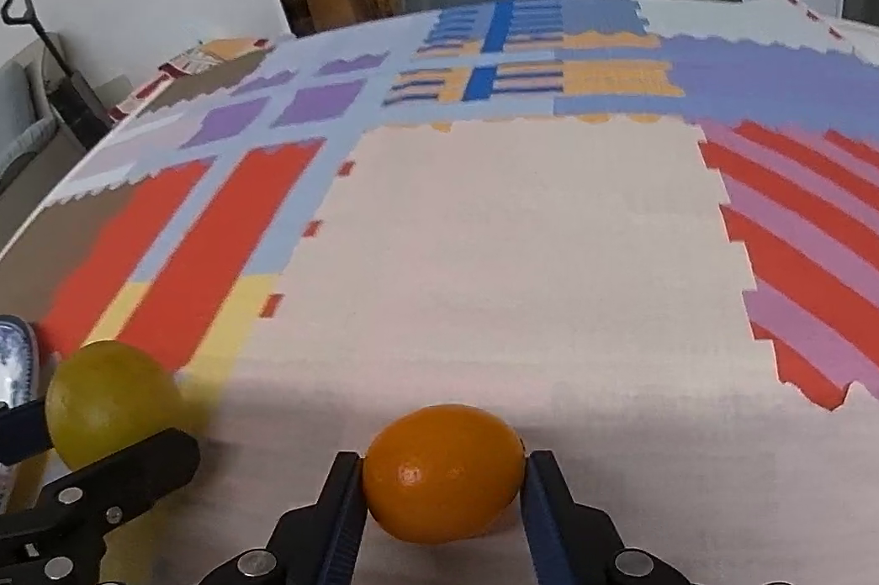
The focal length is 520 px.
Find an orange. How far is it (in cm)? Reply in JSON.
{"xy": [442, 470], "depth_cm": 10.4}
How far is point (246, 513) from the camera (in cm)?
14.7
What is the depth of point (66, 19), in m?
1.26
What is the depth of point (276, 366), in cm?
18.5
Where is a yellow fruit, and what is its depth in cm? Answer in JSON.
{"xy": [110, 394], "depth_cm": 12.8}
